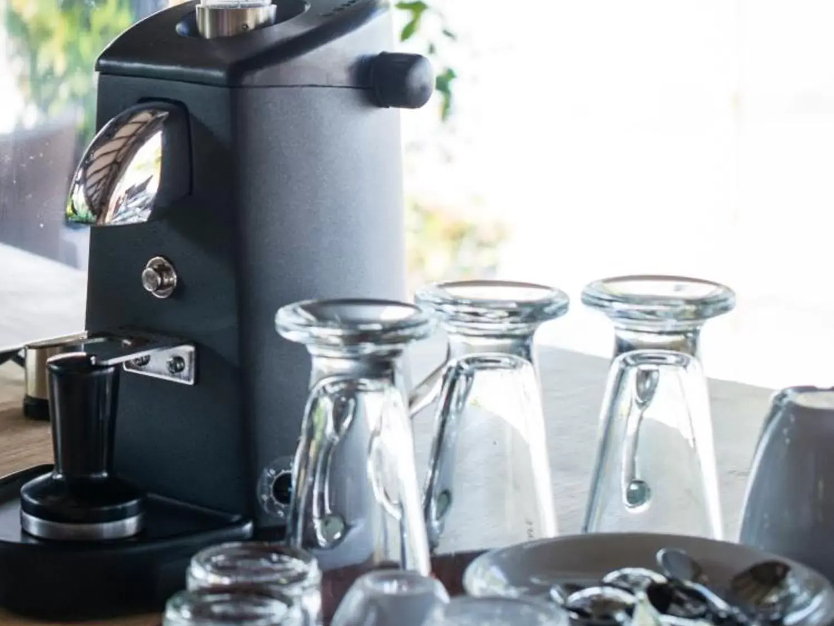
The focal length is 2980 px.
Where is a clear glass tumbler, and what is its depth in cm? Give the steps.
Position in the image: (354, 436)
Endpoints: (351, 299), (361, 563)
Apparent size = √((361 - 351)² + (563 - 299)²) = 264 px
Real size ≈ 13.4 cm
Distance = focal length × real size / apparent size = 2980 × 13.4 / 264 = 151.3 cm
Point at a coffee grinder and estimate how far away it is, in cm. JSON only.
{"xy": [212, 118], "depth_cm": 167.9}
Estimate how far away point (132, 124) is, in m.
1.68
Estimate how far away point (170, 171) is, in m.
1.69
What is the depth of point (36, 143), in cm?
200.1
